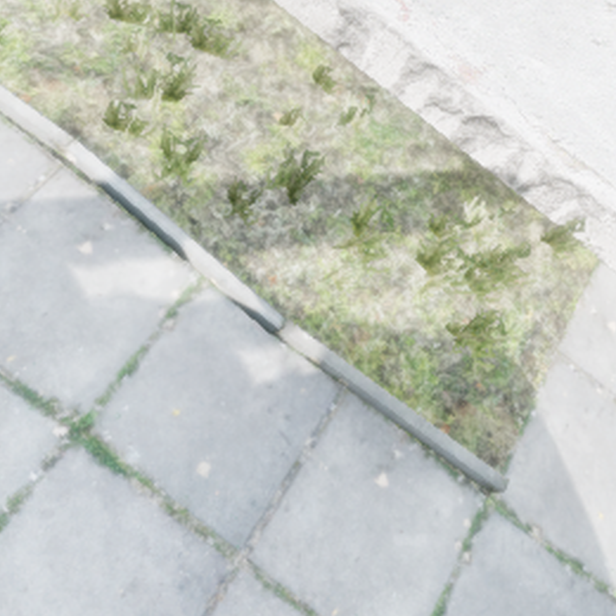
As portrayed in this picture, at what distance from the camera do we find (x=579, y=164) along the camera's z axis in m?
4.50

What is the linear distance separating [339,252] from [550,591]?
2150 millimetres

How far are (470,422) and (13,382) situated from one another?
246 cm

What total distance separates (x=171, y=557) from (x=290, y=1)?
3297 mm

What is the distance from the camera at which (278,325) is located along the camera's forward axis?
417cm

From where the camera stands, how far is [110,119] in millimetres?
4189

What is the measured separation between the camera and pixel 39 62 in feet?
13.9

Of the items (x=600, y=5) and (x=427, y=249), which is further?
(x=427, y=249)

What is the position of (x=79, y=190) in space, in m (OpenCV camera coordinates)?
(-1.24, -0.67, 4.15)

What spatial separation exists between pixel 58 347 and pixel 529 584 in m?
2.79

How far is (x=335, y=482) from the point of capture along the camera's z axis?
4233 mm

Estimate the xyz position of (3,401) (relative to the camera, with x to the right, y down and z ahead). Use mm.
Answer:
(-1427, 390, 3830)

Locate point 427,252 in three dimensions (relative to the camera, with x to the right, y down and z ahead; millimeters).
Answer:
(719, -363, 4511)

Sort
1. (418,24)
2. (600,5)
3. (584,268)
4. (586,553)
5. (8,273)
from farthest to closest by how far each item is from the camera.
(584,268) → (586,553) → (418,24) → (8,273) → (600,5)

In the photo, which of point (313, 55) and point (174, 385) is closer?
point (174, 385)

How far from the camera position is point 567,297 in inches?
195

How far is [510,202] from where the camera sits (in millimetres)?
5013

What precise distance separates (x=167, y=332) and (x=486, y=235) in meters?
2.02

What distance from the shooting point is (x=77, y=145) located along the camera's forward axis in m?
4.06

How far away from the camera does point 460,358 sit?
462 cm

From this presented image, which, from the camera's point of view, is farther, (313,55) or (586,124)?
(313,55)

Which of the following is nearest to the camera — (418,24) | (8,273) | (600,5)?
(600,5)

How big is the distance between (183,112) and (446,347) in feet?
6.89
